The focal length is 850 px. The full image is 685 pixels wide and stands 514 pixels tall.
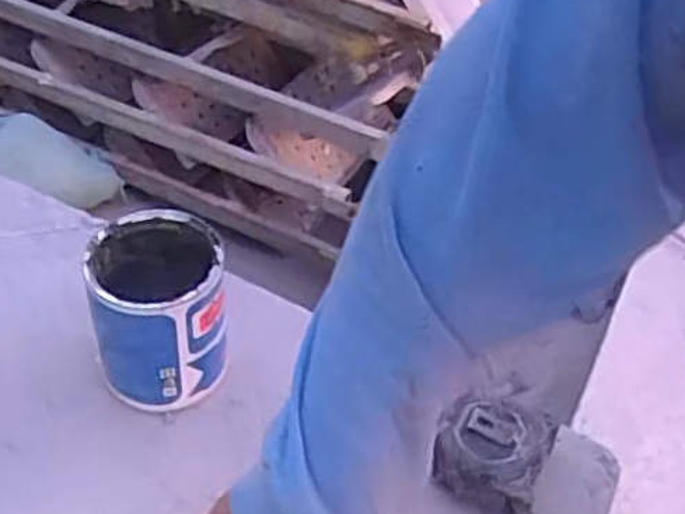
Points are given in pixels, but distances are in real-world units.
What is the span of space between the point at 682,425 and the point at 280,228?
880 mm

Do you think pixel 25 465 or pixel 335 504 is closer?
pixel 335 504

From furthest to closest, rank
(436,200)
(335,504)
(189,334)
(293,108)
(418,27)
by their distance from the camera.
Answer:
(293,108) → (418,27) → (189,334) → (335,504) → (436,200)

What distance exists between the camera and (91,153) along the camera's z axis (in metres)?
1.945

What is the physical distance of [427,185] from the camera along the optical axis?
0.355m

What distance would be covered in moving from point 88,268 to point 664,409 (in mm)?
1092

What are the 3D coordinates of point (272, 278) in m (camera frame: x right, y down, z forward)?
(-0.156, 0.044, 1.871)

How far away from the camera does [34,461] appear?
636 mm

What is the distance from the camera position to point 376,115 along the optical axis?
193.8cm

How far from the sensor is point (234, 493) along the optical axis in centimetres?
45.4

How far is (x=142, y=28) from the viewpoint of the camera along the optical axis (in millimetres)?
1830

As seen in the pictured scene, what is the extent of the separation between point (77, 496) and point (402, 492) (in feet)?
0.969

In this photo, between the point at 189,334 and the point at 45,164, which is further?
the point at 45,164

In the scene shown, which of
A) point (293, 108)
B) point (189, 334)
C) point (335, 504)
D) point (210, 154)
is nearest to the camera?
point (335, 504)

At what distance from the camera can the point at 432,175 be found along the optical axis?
0.353m

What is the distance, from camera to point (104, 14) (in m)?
1.817

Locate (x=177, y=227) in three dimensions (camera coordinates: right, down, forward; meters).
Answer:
(-0.131, -0.024, 0.665)

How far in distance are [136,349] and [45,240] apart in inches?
10.06

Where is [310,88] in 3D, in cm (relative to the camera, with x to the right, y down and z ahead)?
(-7.3, -37.5, 186.1)

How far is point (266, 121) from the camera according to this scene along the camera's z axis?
5.551ft

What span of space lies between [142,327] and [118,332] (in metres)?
0.023

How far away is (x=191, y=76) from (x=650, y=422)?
1.095 meters
